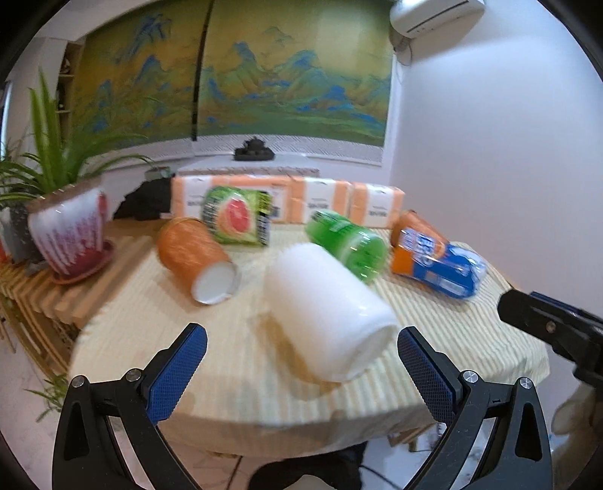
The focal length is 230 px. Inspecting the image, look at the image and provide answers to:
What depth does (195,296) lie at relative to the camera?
20.2cm

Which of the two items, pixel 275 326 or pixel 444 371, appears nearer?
pixel 444 371

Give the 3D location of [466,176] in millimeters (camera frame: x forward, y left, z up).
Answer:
(907, -824, 407)

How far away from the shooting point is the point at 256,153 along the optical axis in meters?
1.18

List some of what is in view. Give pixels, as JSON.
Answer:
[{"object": "green spider plant", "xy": [49, 150]}]

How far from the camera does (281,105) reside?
1.43 metres

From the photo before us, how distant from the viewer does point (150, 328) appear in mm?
180

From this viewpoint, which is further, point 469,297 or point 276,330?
point 469,297

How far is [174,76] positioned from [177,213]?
169.8 cm

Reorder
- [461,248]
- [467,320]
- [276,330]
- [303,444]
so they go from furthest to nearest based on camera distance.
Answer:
1. [461,248]
2. [467,320]
3. [276,330]
4. [303,444]

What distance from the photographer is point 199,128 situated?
1.44m

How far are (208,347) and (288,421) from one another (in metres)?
0.09

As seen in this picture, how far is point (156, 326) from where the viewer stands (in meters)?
0.18

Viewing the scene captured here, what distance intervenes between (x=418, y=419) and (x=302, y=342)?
144 mm

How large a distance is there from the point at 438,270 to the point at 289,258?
0.19 metres

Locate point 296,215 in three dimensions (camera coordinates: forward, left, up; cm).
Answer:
(42.8, 1.1, 7.6)

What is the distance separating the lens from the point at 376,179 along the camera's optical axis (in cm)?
176.9

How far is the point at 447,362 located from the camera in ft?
0.24
